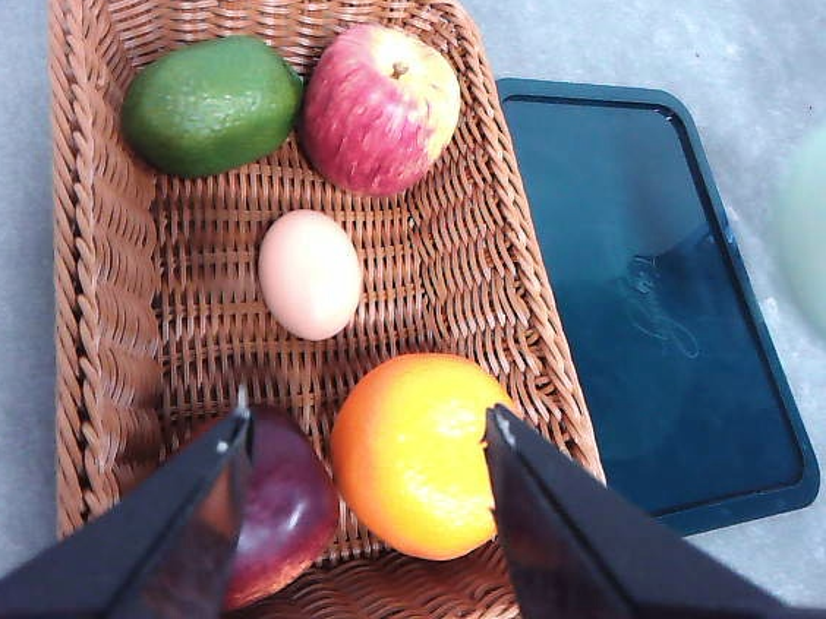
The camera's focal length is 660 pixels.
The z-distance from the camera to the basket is 23.5 cm.
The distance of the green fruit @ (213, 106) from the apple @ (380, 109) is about 6.9 cm.
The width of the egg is 4.4 cm.
